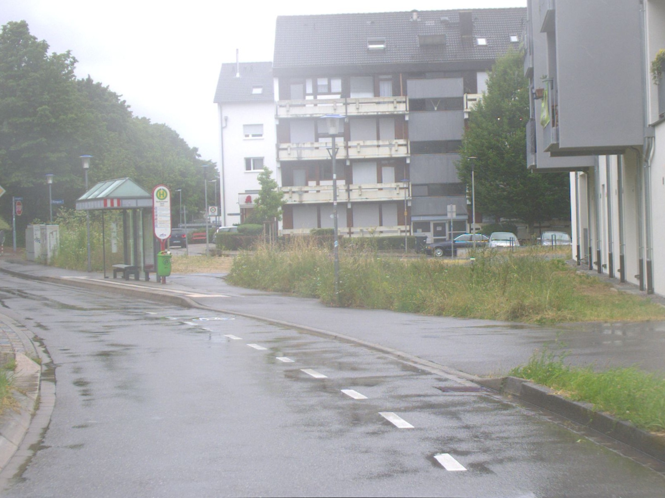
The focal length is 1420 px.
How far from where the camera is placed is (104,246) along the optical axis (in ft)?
175

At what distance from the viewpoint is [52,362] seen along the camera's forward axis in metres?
17.5

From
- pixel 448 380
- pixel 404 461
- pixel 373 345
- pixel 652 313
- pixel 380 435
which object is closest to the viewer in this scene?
pixel 404 461

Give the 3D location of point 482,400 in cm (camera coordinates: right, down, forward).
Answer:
(133, 135, 1268)

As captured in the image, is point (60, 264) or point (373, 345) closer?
point (373, 345)

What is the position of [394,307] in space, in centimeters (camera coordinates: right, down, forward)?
(129, 122, 2979)

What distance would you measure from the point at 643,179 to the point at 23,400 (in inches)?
946

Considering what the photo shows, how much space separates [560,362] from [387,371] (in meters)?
3.23

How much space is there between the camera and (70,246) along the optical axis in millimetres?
59129

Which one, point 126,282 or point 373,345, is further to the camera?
point 126,282

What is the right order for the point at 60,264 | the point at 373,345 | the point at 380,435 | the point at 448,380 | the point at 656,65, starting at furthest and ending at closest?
the point at 60,264 > the point at 656,65 > the point at 373,345 > the point at 448,380 > the point at 380,435

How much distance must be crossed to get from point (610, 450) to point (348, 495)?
3.22 m

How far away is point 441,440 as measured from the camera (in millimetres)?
10385

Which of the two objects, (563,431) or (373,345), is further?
(373,345)

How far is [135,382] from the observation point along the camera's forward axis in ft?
139

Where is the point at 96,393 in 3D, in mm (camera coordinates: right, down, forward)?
(-2326, 1416, 14045)

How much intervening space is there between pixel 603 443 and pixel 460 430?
3.56 ft

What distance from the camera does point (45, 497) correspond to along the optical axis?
28.1ft

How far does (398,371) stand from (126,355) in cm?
2776

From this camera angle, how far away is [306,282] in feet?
119

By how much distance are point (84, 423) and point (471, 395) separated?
376 cm

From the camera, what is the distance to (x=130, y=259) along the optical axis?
2059 inches

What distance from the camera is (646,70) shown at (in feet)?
100.0
